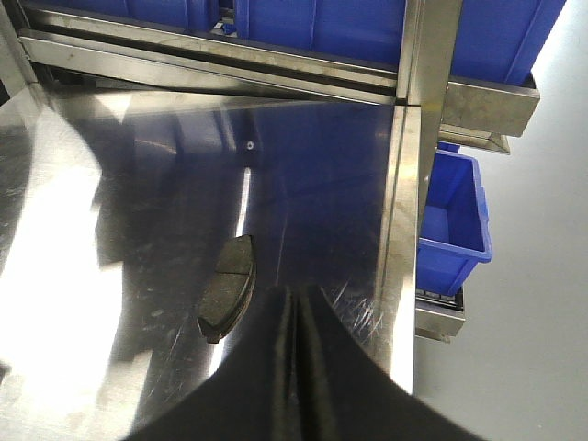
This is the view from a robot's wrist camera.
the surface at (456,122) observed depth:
687 mm
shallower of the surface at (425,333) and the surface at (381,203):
the surface at (381,203)
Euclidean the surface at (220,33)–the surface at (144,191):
351 mm
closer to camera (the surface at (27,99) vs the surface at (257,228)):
the surface at (257,228)
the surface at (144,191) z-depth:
513 mm
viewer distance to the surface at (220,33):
740 mm
